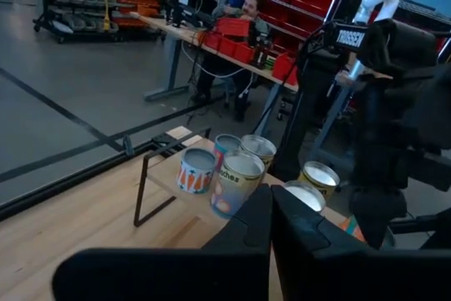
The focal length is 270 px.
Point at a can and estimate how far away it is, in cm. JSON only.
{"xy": [242, 167], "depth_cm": 41.9}
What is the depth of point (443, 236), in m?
0.529
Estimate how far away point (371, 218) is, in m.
0.313
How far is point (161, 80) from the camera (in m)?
3.393
